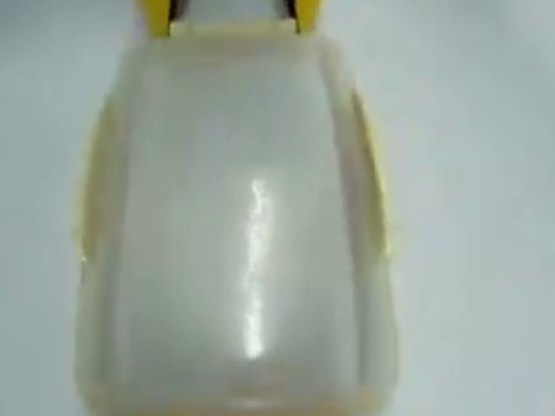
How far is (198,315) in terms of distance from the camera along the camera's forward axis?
0.123m

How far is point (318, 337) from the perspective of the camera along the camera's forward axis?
0.126m

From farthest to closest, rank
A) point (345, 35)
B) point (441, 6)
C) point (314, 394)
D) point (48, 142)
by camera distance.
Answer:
point (441, 6)
point (345, 35)
point (48, 142)
point (314, 394)

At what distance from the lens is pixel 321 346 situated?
0.409 ft

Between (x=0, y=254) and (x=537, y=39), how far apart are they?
0.375m

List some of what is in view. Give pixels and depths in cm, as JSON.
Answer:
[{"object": "container", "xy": [236, 254], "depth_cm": 13.3}]

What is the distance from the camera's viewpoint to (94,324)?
0.397ft

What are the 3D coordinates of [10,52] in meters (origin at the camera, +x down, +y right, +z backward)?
(-0.100, -0.156, -0.182)

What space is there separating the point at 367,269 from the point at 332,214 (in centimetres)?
2.4

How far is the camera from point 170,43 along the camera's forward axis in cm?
17.8

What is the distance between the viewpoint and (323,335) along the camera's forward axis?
0.127m

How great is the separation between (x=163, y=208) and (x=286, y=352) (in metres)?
0.067

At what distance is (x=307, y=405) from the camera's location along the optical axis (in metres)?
0.116

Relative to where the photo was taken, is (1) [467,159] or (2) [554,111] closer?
(1) [467,159]

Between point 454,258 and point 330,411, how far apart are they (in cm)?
8.0

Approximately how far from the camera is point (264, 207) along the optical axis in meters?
0.142

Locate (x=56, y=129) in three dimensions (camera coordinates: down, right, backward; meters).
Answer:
(-0.039, -0.101, -0.159)

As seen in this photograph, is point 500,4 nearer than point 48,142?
No
